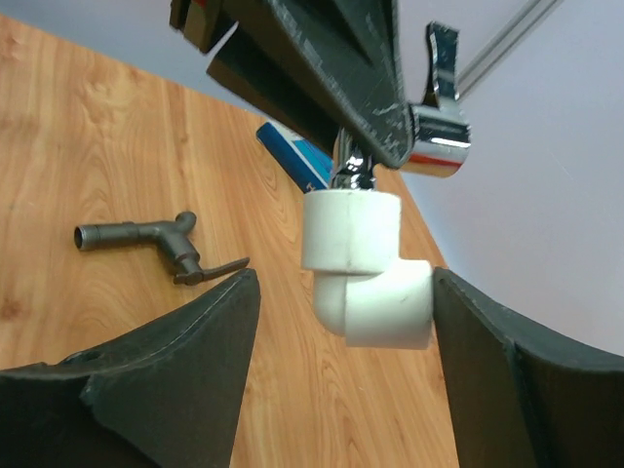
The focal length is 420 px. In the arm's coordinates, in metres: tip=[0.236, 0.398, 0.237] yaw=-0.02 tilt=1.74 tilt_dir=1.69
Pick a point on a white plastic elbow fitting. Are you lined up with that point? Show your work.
White plastic elbow fitting: at (371, 285)
Spot straight below the gripper: (329, 282)
Gap right in the image ≈ 0.010 m
Gap up in the image ≈ -0.005 m
Image right, in the arm's axes = (cos(yaw), sin(yaw)) = (cos(-0.02), sin(-0.02)) = (1.000, -0.020)
Image up, in the arm's axes = (-sin(yaw), cos(yaw)) = (0.020, 1.000)
Move = gap right × image right + gap up × image up = 0.010 × (1.000, -0.020) + (-0.005) × (0.020, 1.000) = (0.010, -0.005) m
Goal = tip + move = (0.236, 0.398) + (0.010, -0.005) = (0.246, 0.393) m
Distance to move = √(0.010² + (-0.005)²) = 0.011 m
Lined up (within 0.02 m)? 0.011 < 0.02, so yes
